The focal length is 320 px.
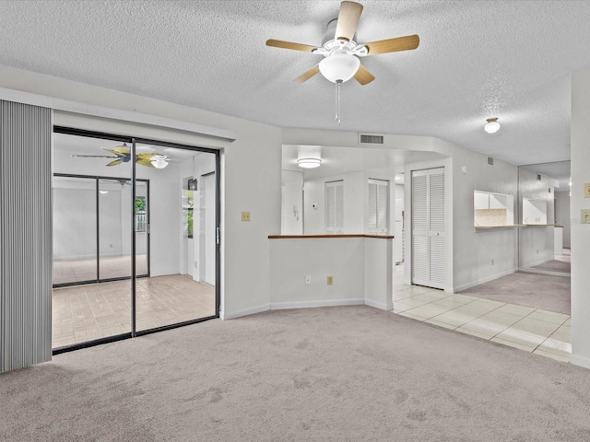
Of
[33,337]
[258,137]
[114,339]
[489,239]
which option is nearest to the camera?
[33,337]

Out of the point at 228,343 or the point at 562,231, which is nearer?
the point at 228,343

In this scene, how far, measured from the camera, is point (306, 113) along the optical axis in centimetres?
364

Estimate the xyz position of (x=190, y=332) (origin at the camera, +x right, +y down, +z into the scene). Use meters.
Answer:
(-1.09, 1.17, 3.37)

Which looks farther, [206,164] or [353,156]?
[353,156]

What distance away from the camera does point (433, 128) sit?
4293 mm

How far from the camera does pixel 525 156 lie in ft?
19.9

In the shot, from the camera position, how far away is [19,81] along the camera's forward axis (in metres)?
2.55

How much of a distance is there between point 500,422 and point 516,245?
6.31 m

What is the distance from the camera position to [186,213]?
4891 mm

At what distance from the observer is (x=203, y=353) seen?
9.40ft

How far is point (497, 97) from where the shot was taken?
10.3 ft

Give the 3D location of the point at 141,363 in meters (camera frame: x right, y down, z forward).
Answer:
(-1.27, 1.18, 2.67)

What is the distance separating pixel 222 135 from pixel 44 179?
169 cm

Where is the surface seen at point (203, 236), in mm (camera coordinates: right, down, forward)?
(-1241, 206, 4375)

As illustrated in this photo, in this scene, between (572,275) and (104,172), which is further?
(104,172)

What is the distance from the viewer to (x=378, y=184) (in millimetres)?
7195

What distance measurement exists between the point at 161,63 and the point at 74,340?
2.71 meters

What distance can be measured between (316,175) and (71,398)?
615cm

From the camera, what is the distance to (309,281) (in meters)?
4.35

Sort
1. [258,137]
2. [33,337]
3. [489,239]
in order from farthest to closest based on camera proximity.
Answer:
[489,239] > [258,137] > [33,337]

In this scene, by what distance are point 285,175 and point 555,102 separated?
206 inches

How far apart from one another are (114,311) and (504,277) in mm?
6881
